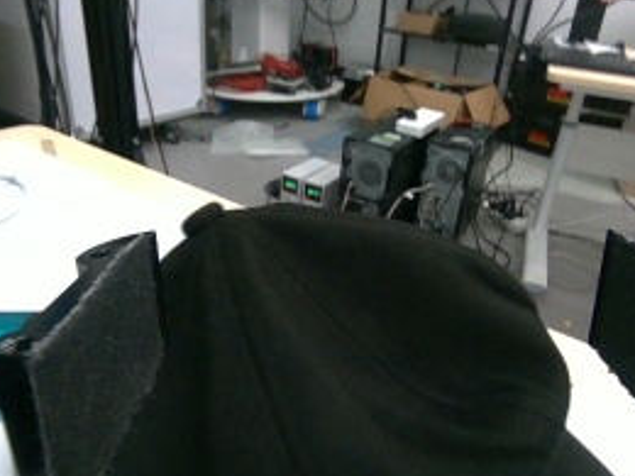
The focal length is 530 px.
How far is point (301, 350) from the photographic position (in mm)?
169

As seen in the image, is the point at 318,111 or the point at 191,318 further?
the point at 318,111

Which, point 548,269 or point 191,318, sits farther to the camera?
point 548,269

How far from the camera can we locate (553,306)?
155.0 centimetres

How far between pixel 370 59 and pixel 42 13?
243.9 centimetres

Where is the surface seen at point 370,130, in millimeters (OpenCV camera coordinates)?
(164, -335, 1653)

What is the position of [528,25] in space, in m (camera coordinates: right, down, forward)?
(1.151, -1.159, 2.872)

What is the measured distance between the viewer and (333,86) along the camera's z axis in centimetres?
309.9

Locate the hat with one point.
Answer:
(343, 374)

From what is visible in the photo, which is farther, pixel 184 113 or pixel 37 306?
pixel 184 113

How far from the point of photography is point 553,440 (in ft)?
0.588

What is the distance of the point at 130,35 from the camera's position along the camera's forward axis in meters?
1.358

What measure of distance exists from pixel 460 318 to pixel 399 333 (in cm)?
2.6

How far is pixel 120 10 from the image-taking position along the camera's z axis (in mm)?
1305

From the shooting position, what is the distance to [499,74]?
280.4cm

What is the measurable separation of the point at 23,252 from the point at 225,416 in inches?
11.87

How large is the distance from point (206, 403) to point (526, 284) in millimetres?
1502

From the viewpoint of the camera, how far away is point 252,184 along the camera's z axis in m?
2.193
